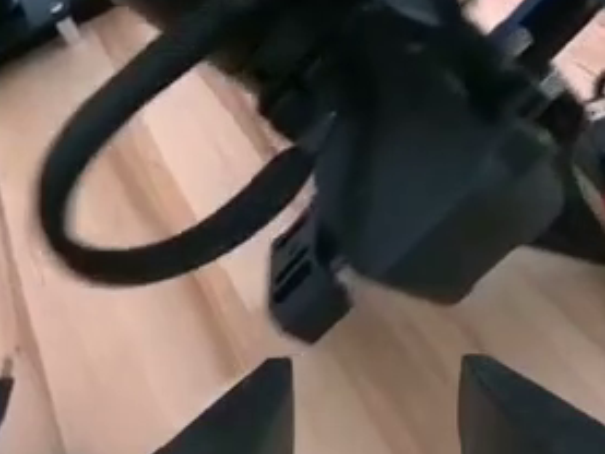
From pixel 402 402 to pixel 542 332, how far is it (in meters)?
0.059

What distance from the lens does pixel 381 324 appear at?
284mm

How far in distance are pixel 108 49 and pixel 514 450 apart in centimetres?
45.2

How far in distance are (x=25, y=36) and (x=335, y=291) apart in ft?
1.142

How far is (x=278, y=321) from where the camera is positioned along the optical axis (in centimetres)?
25.2

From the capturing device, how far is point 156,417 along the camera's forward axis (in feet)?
0.929

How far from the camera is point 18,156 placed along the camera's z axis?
429mm

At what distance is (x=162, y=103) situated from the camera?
1.393 feet

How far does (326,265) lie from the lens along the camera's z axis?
244 mm

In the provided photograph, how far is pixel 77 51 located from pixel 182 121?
0.132m

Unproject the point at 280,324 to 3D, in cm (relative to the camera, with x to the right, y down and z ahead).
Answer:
(-0.8, 3.5, 25.2)

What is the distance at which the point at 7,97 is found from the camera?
47.7cm

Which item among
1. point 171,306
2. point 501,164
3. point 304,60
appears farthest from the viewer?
point 171,306

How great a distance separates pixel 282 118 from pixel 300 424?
12.2cm

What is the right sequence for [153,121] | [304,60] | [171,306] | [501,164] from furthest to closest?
[153,121]
[171,306]
[304,60]
[501,164]

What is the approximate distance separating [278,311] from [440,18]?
11.3cm

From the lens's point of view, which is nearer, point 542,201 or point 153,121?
point 542,201

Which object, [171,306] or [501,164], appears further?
[171,306]

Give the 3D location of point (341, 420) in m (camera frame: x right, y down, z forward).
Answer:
(0.015, 0.072, 0.261)

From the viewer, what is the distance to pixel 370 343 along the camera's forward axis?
0.916ft

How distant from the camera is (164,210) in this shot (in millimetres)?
364

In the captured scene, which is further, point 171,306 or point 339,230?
point 171,306

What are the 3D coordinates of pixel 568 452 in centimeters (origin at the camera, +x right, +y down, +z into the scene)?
(2.8, 2.4, 7.2)
